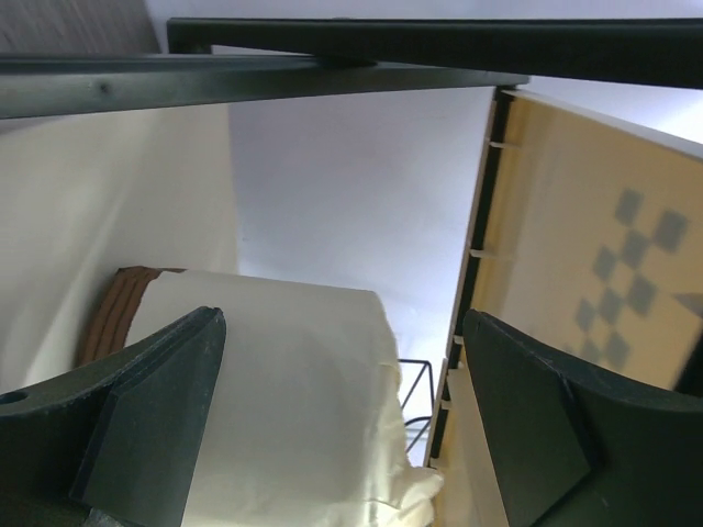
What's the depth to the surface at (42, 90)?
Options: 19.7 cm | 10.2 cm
10.2 cm

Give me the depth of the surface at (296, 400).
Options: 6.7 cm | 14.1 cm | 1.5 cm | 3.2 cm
14.1 cm

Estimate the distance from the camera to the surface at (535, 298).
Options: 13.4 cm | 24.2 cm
24.2 cm

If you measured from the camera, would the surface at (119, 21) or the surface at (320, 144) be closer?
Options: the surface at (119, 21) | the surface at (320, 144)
the surface at (119, 21)

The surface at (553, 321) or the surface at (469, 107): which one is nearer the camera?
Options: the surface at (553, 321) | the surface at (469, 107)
the surface at (553, 321)

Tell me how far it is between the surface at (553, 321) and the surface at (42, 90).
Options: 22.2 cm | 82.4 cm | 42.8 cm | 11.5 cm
22.2 cm

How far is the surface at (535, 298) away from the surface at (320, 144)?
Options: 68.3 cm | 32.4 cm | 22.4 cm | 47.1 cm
22.4 cm

